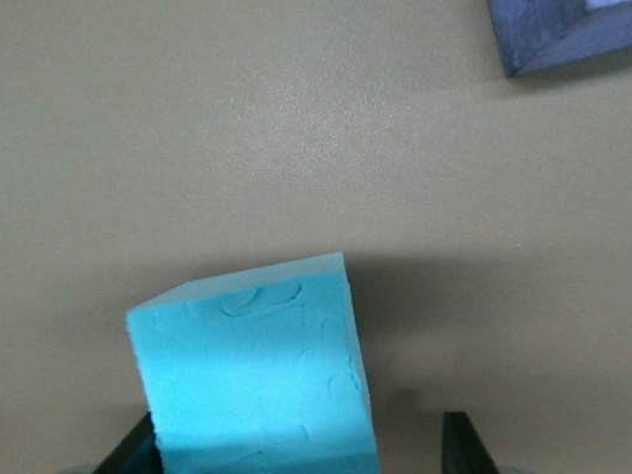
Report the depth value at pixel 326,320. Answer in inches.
4.9
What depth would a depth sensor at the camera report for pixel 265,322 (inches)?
4.9
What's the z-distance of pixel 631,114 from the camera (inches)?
6.8
